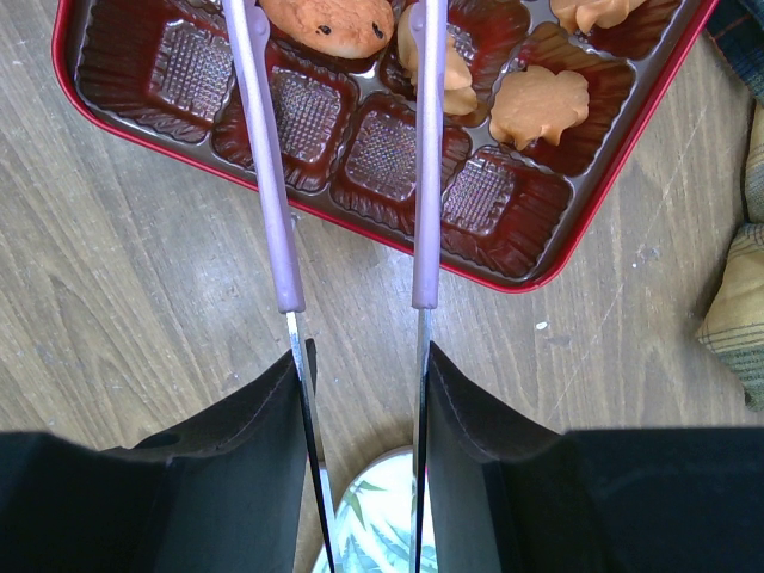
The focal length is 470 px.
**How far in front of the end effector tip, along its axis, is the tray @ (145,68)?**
About 104 mm.

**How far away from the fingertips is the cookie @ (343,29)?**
Close to 101 mm.

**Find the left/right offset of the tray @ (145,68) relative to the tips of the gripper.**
Around 88 mm left.

